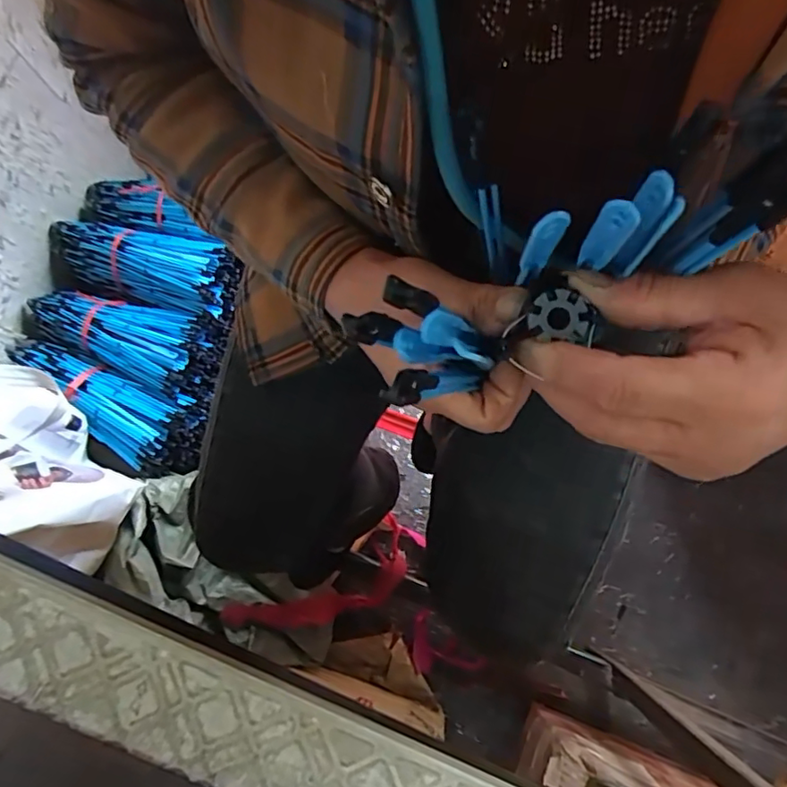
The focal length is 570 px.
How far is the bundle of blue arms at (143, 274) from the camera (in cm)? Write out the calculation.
Endpoints: (49, 248), (238, 282)
Actual size ~ 31.7 cm
Size in the image = sqrt((238 - 49)**2 + (282 - 248)**2) = 192 px
Depth = focal length * actual size / size in the image = 570 * 31.7 / 192 = 94.1 cm
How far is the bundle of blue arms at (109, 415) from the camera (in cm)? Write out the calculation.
Endpoints: (10, 355), (204, 430)
Actual size ~ 33.7 cm
Size in the image = sqrt((204 - 10)**2 + (430 - 355)**2) = 208 px
Depth = focal length * actual size / size in the image = 570 * 33.7 / 208 = 92.4 cm
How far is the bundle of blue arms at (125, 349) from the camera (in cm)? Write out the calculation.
Endpoints: (23, 323), (220, 359)
Actual size ~ 32.9 cm
Size in the image = sqrt((220 - 23)**2 + (359 - 323)**2) = 200 px
Depth = focal length * actual size / size in the image = 570 * 32.9 / 200 = 93.8 cm
